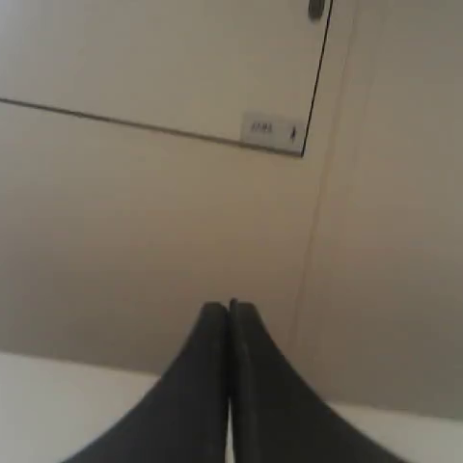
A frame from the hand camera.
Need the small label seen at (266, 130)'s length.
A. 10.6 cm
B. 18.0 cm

A. 10.6 cm

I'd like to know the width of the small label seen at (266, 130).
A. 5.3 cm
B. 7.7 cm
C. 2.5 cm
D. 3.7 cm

A. 5.3 cm

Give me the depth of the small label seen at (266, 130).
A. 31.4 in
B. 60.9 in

A. 31.4 in

